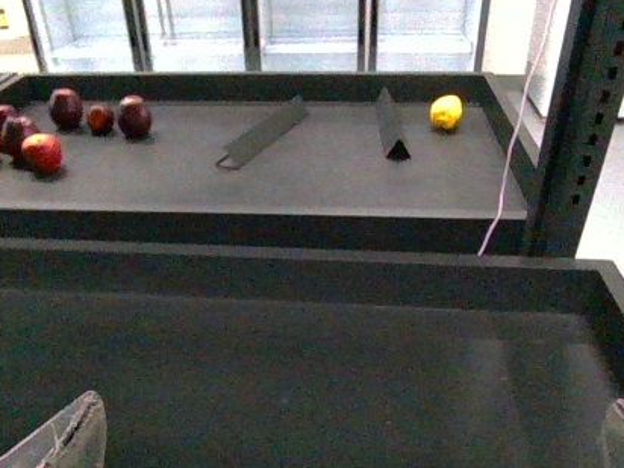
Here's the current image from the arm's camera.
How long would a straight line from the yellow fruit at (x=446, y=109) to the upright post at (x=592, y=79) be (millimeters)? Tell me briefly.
Somewhere around 670 mm.
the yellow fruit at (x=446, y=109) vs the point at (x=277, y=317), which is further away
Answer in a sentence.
The more distant is the yellow fruit at (x=446, y=109).
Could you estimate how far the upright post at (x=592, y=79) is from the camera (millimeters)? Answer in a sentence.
The upright post at (x=592, y=79) sits about 676 mm away.
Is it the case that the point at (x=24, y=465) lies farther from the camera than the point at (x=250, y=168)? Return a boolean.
False
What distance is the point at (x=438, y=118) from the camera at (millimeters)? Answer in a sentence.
I'd estimate 1346 mm.
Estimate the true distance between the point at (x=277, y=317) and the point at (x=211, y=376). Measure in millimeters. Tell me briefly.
~137 mm
